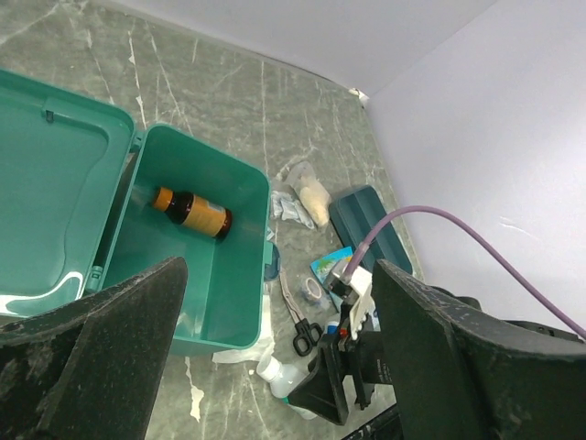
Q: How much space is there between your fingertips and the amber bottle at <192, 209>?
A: roughly 13.2 inches
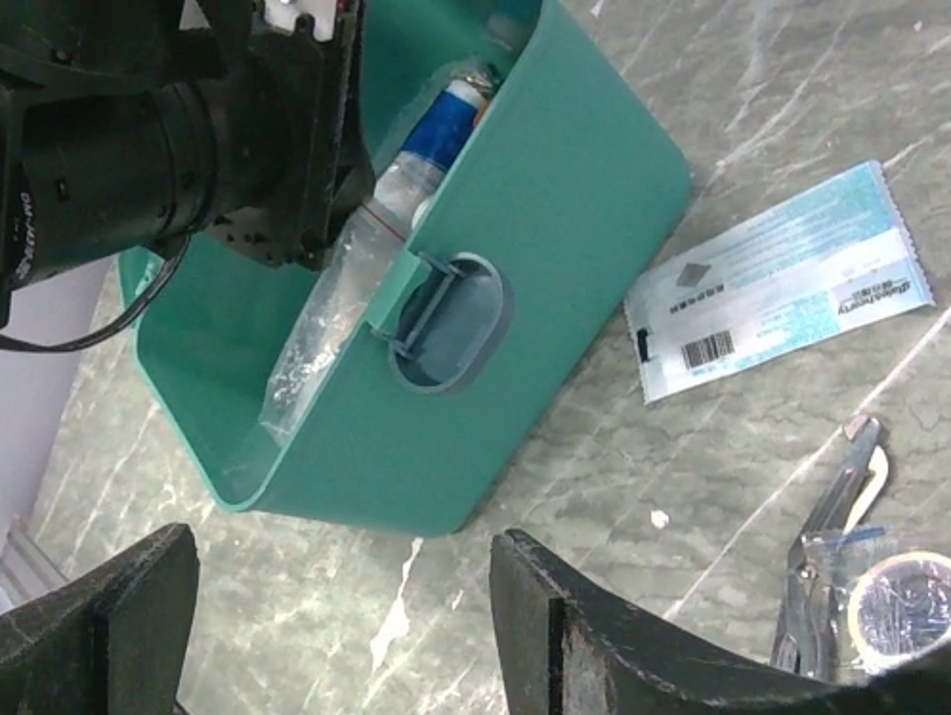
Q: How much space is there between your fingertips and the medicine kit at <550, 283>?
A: roughly 7.0 inches
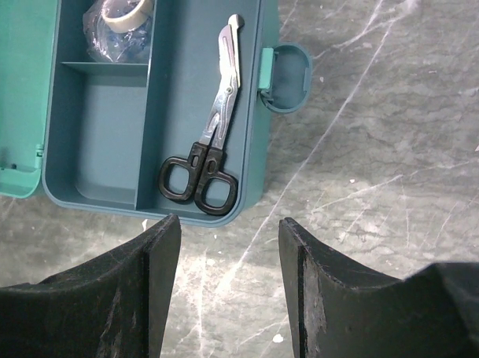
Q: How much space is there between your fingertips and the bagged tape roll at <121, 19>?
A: roughly 7.0 inches
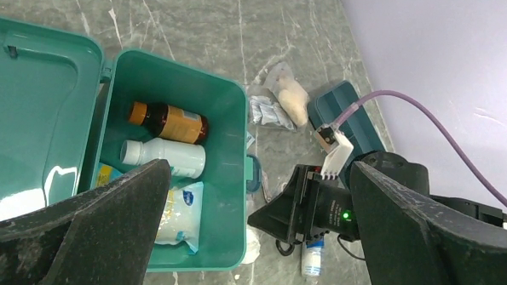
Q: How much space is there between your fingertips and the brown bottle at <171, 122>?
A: roughly 12.1 inches
